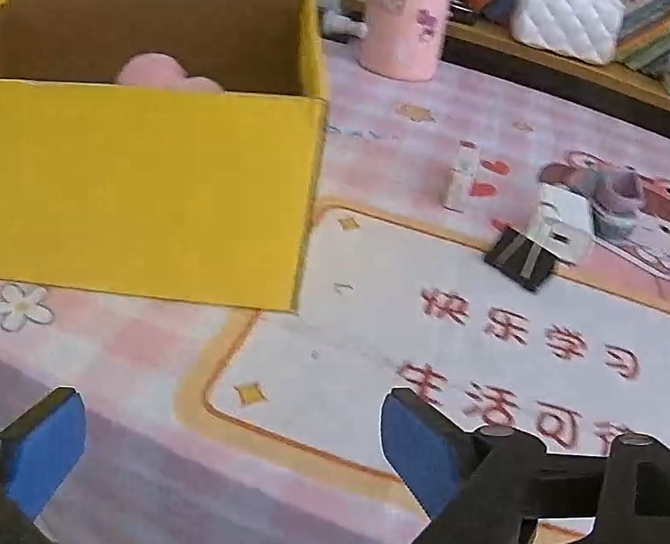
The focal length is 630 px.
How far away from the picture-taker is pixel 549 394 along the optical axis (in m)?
0.313

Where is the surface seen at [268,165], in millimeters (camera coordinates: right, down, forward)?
(-29, -46, 273)

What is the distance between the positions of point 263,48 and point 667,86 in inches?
20.35

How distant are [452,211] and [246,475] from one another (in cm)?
25.5

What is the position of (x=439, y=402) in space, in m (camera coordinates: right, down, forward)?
(0.051, 0.062, 0.299)

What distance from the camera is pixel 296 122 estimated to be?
0.856 feet

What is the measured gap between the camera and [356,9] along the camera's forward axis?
0.735m

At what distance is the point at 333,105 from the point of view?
0.552 m

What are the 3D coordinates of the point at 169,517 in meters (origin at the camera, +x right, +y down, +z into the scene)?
(-0.074, 0.116, 0.276)

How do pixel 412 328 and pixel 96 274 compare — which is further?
pixel 412 328

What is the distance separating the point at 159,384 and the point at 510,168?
1.144ft

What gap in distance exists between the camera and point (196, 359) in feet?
0.961

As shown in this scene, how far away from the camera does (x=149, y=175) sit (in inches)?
10.70

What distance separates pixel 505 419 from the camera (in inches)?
11.63

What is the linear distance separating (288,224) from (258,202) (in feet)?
0.060

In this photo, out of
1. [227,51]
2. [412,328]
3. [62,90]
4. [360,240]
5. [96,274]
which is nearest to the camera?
[62,90]

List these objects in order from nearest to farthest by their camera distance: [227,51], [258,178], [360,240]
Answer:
[258,178] < [360,240] < [227,51]

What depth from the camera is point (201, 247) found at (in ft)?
0.981

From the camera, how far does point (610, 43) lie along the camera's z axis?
661mm

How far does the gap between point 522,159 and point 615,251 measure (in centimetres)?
13.1

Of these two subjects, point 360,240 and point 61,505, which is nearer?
point 61,505

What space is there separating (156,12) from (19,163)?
0.685ft

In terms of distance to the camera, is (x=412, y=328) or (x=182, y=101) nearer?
(x=182, y=101)
